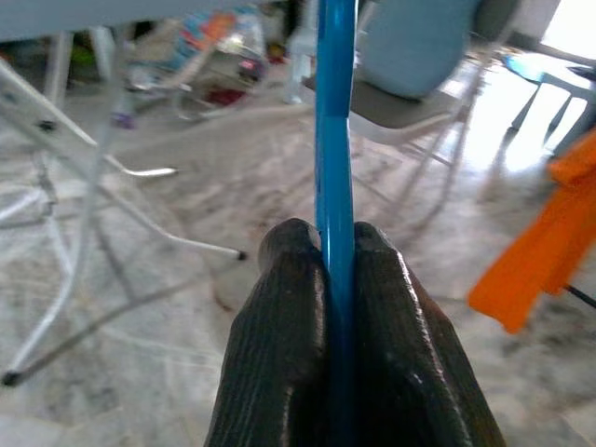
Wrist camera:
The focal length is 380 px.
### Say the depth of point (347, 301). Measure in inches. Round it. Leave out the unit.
3

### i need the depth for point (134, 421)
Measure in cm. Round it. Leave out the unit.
79

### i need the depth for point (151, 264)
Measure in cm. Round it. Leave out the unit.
106

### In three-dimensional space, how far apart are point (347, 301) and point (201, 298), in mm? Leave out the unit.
971

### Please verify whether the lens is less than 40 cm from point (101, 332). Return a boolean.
false

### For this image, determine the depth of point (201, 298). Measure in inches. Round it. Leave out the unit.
39

